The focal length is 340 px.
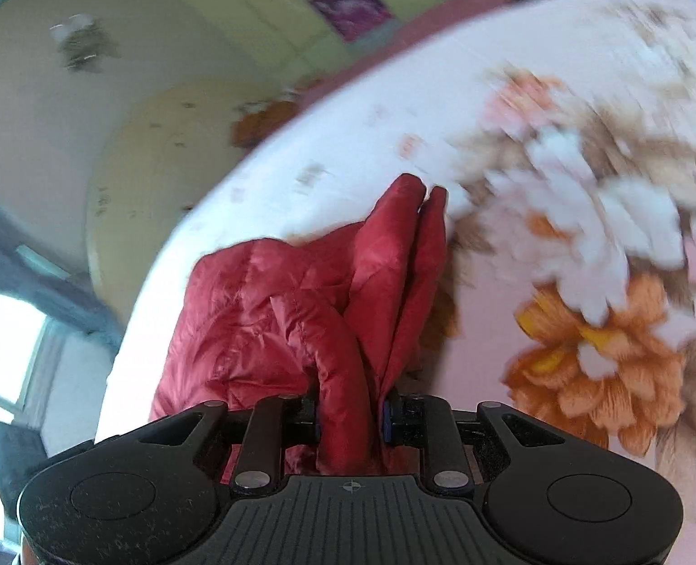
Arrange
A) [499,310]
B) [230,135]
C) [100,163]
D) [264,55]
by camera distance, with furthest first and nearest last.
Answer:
[264,55] → [230,135] → [100,163] → [499,310]

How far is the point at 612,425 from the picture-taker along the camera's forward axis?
0.353ft

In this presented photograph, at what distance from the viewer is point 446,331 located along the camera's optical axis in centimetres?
19.1

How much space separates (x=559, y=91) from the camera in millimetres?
215

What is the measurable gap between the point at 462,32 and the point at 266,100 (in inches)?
57.74

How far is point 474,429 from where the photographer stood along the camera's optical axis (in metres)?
0.081

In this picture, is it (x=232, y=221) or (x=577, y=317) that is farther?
(x=232, y=221)

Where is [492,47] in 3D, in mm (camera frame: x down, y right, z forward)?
(-283, 169, 307)

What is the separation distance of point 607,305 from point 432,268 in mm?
96

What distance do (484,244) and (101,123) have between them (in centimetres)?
148.7

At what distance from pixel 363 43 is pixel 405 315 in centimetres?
222.5

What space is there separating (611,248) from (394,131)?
0.263m

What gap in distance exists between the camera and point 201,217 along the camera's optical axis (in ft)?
2.024

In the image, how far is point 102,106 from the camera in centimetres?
100.8

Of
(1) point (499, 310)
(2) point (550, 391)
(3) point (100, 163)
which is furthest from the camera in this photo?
(3) point (100, 163)

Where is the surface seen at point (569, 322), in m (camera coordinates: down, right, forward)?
(0.019, 0.113, 0.146)

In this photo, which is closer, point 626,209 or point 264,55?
point 626,209

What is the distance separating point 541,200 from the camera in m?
0.189

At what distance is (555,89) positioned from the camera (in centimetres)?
21.8

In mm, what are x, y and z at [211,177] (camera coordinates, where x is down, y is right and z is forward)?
(-465, -593, 1355)

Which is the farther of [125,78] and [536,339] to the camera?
[125,78]

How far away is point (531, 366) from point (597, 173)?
133mm

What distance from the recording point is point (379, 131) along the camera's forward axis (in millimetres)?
363
